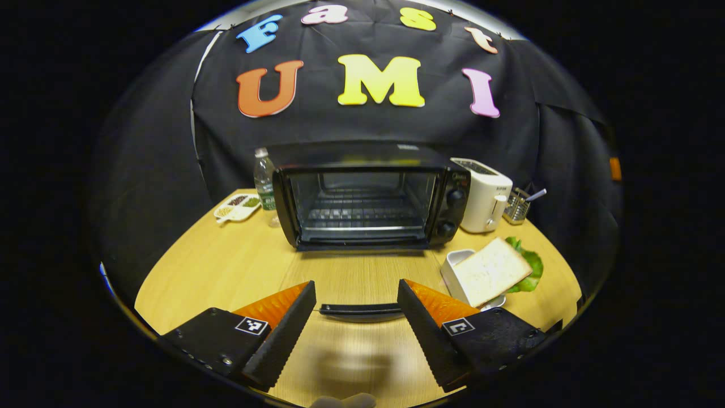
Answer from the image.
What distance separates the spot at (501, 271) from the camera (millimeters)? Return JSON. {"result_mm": 185}
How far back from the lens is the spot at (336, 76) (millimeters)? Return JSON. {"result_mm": 491}
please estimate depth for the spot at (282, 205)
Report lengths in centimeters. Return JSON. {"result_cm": 27.9}
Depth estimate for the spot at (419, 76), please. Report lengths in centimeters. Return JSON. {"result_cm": 48.8}
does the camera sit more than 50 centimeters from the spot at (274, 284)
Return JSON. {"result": false}
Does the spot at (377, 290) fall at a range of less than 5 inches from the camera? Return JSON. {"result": false}
